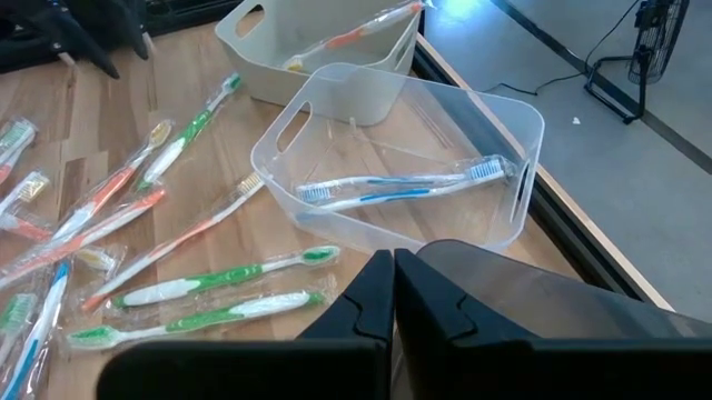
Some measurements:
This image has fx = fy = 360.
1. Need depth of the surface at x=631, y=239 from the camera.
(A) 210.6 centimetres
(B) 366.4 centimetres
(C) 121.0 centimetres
C
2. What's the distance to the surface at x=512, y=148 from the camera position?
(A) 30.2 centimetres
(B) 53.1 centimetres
A
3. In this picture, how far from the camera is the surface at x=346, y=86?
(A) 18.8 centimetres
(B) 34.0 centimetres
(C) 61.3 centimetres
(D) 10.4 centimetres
B
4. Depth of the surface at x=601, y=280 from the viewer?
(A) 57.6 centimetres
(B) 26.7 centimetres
B
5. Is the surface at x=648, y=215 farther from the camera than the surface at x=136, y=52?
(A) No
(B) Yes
B
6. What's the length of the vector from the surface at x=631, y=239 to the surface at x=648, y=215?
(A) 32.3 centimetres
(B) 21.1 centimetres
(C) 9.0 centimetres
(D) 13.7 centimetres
D
